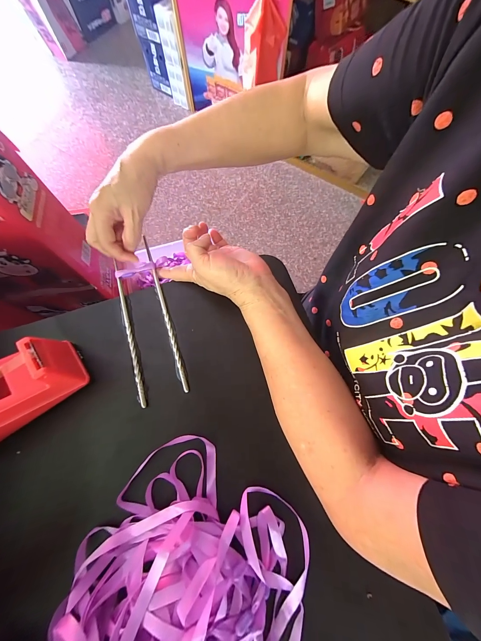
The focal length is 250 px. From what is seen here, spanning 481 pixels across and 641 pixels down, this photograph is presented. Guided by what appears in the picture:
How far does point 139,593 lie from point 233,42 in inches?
68.24

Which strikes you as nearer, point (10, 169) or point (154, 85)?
point (10, 169)

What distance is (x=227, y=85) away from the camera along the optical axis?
1.309m

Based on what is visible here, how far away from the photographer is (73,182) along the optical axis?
145.0cm

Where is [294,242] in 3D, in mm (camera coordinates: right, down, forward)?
(271, -390, 1257)

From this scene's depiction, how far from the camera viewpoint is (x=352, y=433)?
21.9cm

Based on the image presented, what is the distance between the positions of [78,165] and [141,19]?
0.841 m

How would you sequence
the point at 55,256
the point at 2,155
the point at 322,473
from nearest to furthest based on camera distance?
1. the point at 322,473
2. the point at 2,155
3. the point at 55,256

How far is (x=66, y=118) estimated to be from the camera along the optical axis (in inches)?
64.36

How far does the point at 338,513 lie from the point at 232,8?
1.653m

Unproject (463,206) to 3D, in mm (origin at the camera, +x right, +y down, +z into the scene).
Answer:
(143, -73, 161)

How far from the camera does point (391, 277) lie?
0.669ft

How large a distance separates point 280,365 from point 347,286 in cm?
10.6

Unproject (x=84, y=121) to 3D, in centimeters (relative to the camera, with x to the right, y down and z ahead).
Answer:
(-99.5, -126.8, 160.2)

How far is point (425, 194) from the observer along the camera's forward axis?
7.01 inches

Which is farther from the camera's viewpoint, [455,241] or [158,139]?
[158,139]

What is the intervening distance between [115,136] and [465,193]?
2008mm

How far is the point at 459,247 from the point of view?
6.67 inches

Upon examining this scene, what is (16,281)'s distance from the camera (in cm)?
46.1

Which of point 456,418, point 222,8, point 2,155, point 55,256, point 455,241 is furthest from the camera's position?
point 222,8

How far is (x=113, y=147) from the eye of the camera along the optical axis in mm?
1528

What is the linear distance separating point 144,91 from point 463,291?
230.4 centimetres

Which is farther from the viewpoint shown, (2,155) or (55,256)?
(55,256)
